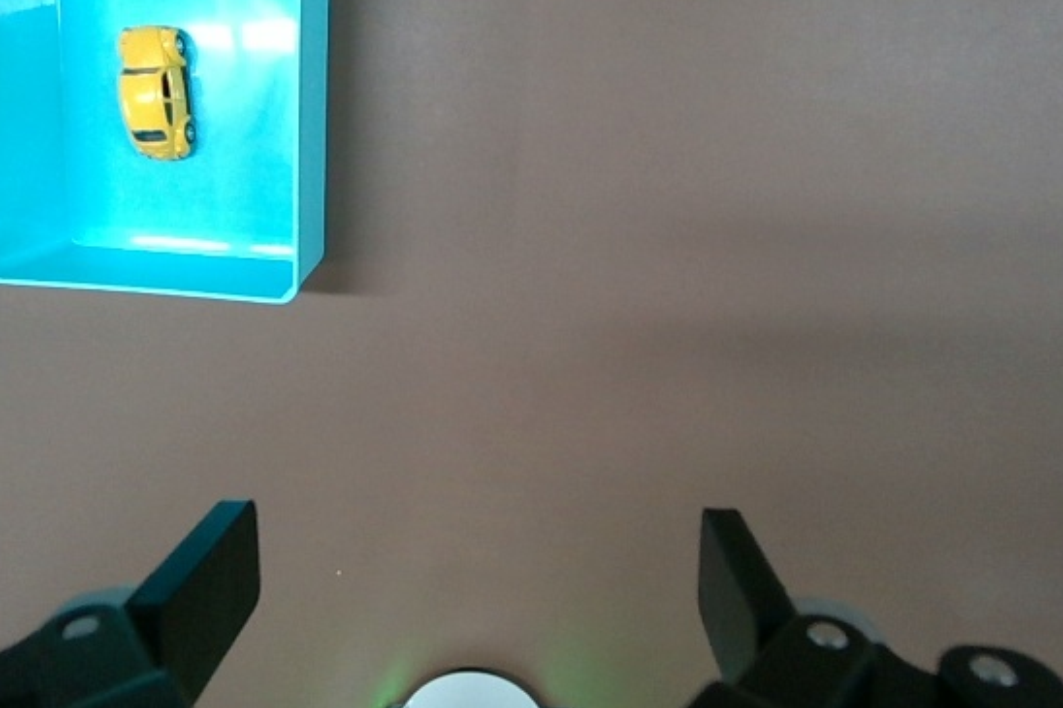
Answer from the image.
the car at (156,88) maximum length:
10.5 centimeters
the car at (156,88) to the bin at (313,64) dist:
13.1 centimeters
